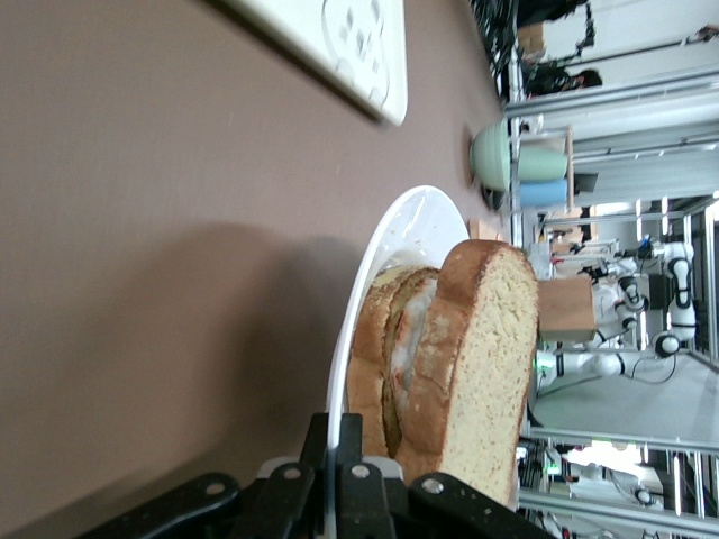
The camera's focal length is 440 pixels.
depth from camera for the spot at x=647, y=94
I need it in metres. 1.178 m
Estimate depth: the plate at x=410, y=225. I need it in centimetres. 22.6 cm
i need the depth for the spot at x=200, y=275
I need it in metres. 0.173 m
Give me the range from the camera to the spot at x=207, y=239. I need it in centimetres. 17.7 cm
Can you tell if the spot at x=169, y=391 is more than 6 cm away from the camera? yes
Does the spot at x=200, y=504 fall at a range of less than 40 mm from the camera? no
